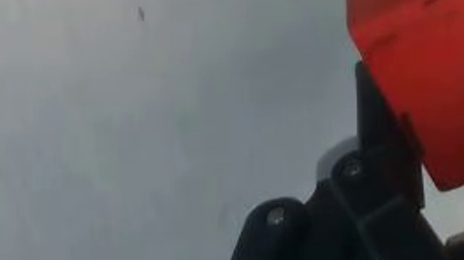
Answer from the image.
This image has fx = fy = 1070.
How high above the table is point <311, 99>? It's 0.0 cm up.
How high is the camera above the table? It's 35.4 cm up.
